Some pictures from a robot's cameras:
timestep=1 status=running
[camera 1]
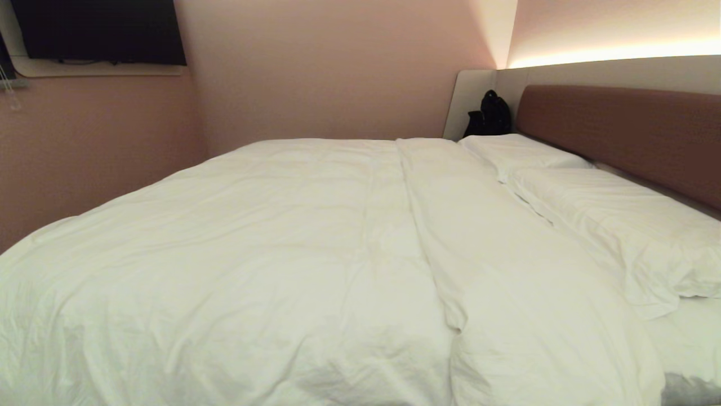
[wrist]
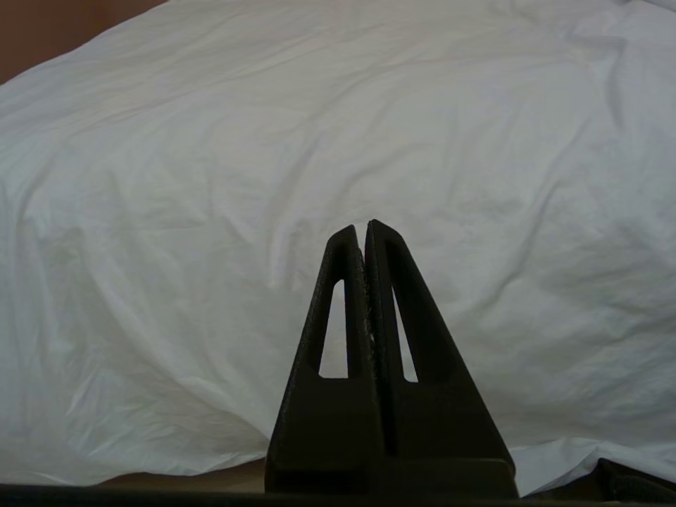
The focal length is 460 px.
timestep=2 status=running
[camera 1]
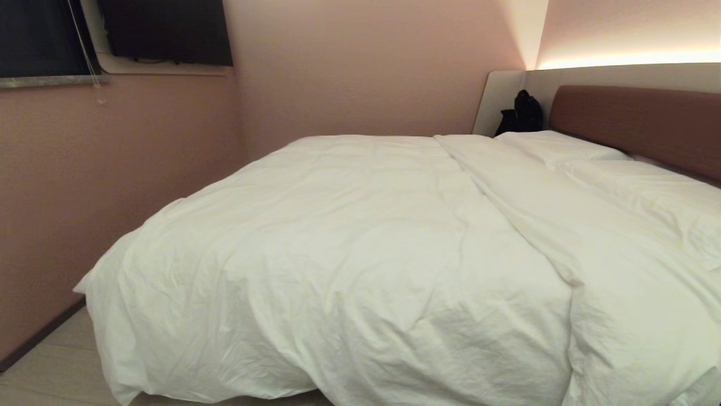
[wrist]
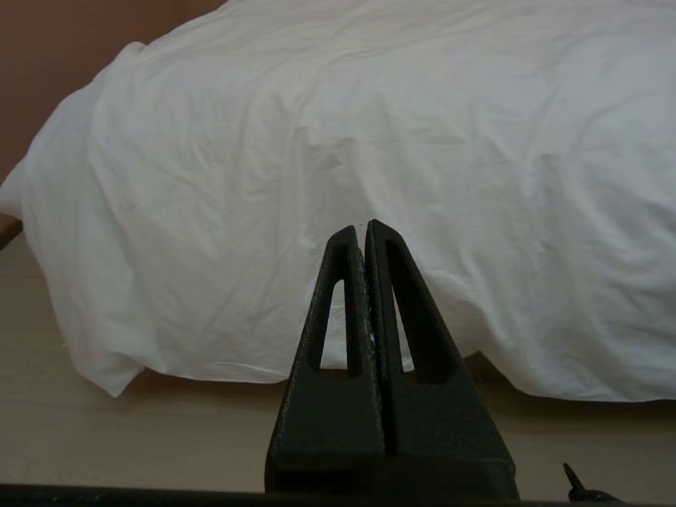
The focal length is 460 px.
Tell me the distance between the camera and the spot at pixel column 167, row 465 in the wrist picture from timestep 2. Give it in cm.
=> 80.7
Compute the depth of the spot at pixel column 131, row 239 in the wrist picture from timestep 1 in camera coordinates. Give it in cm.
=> 47.1
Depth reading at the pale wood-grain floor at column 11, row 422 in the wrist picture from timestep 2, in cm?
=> 88.9
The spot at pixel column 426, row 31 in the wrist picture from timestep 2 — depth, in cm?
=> 76.7
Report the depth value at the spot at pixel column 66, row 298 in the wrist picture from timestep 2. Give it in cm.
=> 73.0
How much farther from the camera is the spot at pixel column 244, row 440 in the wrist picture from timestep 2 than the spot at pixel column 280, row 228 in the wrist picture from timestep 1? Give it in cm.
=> 38.9
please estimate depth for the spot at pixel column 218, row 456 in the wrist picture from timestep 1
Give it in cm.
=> 60.5
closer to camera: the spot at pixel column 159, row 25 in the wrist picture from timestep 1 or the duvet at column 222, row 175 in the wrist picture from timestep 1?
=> duvet at column 222, row 175 in the wrist picture from timestep 1
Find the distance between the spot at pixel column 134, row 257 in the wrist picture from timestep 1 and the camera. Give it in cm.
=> 47.1
